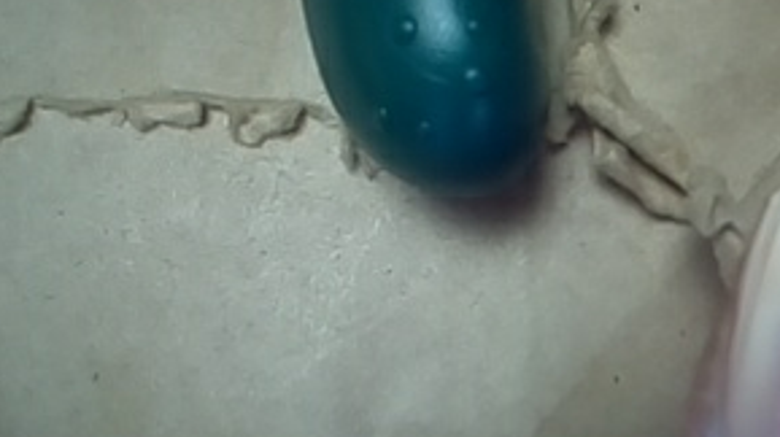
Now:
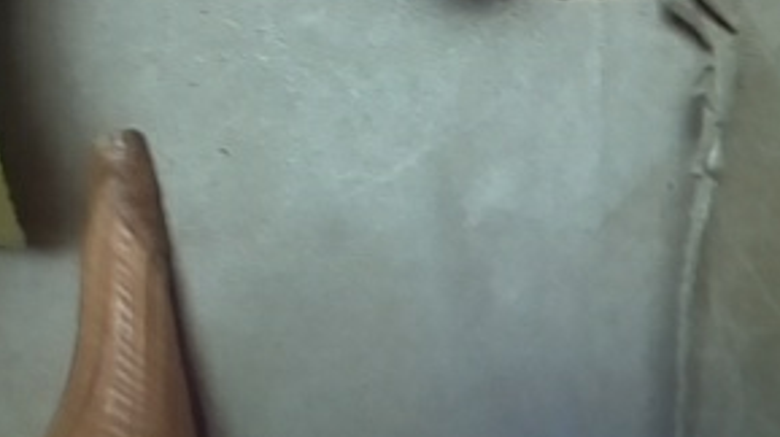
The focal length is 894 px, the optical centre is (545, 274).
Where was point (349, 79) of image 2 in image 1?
[229, 280]
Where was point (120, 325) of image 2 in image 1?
out of view
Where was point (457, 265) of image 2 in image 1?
out of view
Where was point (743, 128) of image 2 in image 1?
[705, 308]
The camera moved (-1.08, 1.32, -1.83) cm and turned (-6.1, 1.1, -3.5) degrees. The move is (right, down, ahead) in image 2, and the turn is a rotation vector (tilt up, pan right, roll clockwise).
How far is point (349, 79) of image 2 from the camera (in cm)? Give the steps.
Same point in image 1: (229, 280)
Lens distortion: small
With the camera's turn undone = (229, 280) rotated by (6.1, -1.1, 3.5) degrees = (211, 164)
Shift in x = 211 - 349 = -138 px
Pixels from centre = 211 - 545 = -334 px
Depth = (focal length * move right - pixels from centre * move ahead) / shift = (894 * (-1.08) - (-334) * (-1.83)) / (-138) = (-965.52 - 611.22) / (-138) = -1576.74 / (-138) = 11.4 cm
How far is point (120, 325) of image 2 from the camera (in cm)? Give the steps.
Same point in image 1: out of view, so can't triangulate
Depth by eye ≈ 10.7 cm
